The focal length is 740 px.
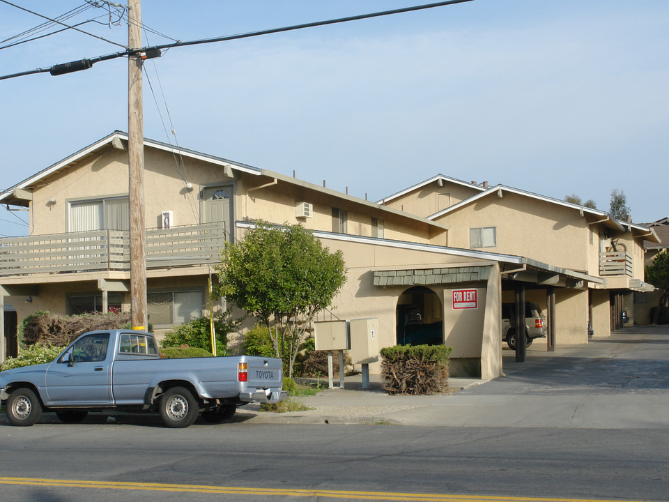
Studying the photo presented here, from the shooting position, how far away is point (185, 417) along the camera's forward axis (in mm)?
12708

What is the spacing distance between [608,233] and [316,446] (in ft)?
90.3

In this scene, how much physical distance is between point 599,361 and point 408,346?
843cm

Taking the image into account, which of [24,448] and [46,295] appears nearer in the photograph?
[24,448]

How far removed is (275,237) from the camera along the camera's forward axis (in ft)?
56.7

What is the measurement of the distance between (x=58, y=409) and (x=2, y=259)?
989cm

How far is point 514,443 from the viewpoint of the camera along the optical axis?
34.2ft

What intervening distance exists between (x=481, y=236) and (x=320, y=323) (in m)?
16.8

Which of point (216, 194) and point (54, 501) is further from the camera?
point (216, 194)

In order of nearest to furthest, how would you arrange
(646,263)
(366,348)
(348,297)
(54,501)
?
(54,501) → (366,348) → (348,297) → (646,263)

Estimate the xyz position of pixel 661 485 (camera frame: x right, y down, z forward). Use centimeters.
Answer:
(327, 234, 754)

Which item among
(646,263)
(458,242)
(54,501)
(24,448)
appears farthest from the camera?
(646,263)

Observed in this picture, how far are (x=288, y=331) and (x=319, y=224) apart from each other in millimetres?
5914

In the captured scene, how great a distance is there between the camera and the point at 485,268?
18767mm

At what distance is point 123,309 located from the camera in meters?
22.5

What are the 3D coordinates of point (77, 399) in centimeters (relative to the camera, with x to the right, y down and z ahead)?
(-463, 267, 1328)

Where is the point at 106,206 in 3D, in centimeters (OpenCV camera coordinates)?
(-724, -140, 2338)

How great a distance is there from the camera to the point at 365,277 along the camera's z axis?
66.8 ft

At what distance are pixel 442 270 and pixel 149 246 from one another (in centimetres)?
842

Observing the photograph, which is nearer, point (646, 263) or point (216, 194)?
point (216, 194)

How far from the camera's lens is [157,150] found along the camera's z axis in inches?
885

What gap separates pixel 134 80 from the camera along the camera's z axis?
48.9 feet

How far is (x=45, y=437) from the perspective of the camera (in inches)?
482
